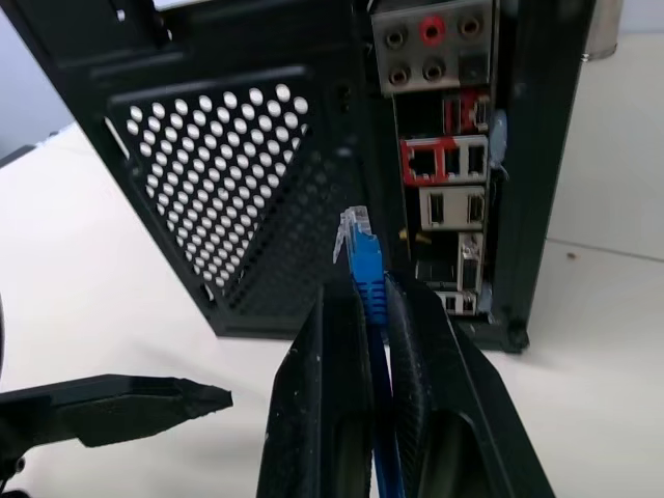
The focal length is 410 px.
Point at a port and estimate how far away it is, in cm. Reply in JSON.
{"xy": [475, 150], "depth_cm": 15.4}
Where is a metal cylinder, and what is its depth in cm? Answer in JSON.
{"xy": [600, 35], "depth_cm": 42.0}
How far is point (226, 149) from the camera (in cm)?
16.9
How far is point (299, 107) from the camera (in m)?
0.150
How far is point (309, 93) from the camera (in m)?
0.146
